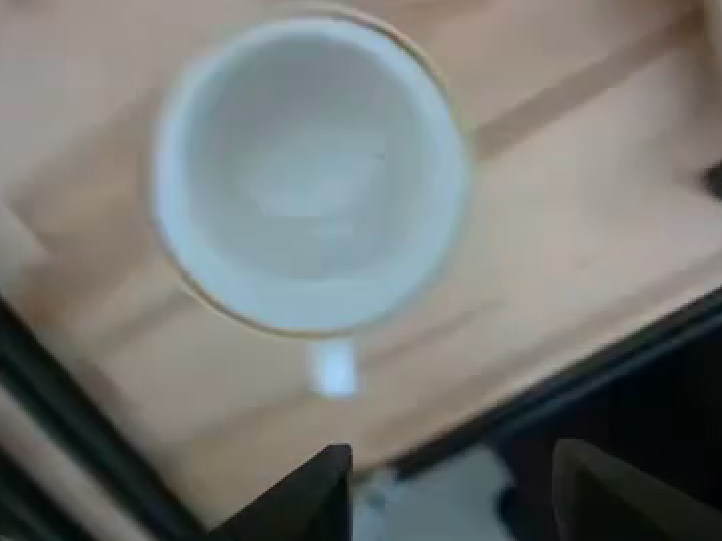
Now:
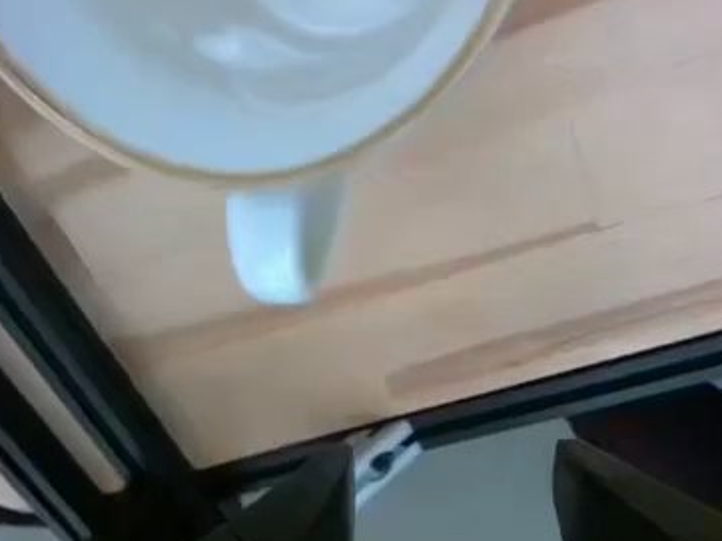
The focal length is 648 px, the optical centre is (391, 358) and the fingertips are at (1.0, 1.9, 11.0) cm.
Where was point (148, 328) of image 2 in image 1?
[181, 435]
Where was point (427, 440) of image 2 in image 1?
[407, 477]
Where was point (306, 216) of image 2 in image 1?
[357, 346]
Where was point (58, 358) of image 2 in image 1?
[116, 471]
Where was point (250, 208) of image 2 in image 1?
[323, 349]
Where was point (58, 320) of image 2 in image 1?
[111, 443]
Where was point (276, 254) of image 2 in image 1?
[337, 373]
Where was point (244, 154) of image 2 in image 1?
[319, 316]
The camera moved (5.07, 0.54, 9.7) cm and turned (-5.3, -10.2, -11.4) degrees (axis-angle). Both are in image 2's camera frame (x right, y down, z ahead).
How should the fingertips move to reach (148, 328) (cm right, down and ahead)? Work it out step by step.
Match in image 1: (181, 435)
Lens distortion: small
Corrected for the turn = (181, 435) rotated by (5.3, 10.2, 11.4) degrees = (298, 343)
Shift in x = 298 - 148 = 150 px
Pixels from centre = 298 - 391 = -93 px
Depth = (focal length * move right - pixels from centre * move ahead) / shift = (648 * 5.07 - (-93) * 9.7) / 150 = (3285.36 - (-902.1)) / 150 = 4187.46 / 150 = 27.9 cm
Right of the camera = (x - centre x) * depth / focal length = (148 - 391) * 27.9 / 648 = -10.5 cm
Down from the camera = (y - centre y) * depth / focal length = (328 - 358) * 27.9 / 648 = -1.3 cm
From the fingertips = (right, down, depth) - fingertips = (-10.5, -1.3, 27.9) - (1.0, 1.9, 11.0) = (-11.5, -3.2, 16.9) cm
If I closed now, would that point be between the fingertips? no
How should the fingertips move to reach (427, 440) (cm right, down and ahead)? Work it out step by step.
Match in image 1: (407, 477)
Lens distortion: small
Corrected for the turn = (407, 477) rotated by (5.3, 10.2, 11.4) degrees = (504, 430)
Shift in x = 504 - 427 = 77 px
Pixels from centre = 504 - 391 = 113 px
Depth = (focal length * move right - pixels from centre * move ahead) / shift = (648 * 5.07 - 113 * 9.7) / 77 = (3285.36 - 1096.1) / 77 = 2189.26 / 77 = 28.4 cm
Right of the camera = (x - centre x) * depth / focal length = (427 - 391) * 28.4 / 648 = 1.6 cm
Down from the camera = (y - centre y) * depth / focal length = (440 - 358) * 28.4 / 648 = 3.6 cm
From the fingertips = (right, down, depth) - fingertips = (1.6, 3.6, 28.4) - (1.0, 1.9, 11.0) = (0.6, 1.7, 17.4) cm
If I closed now, would that point be between the fingertips? no
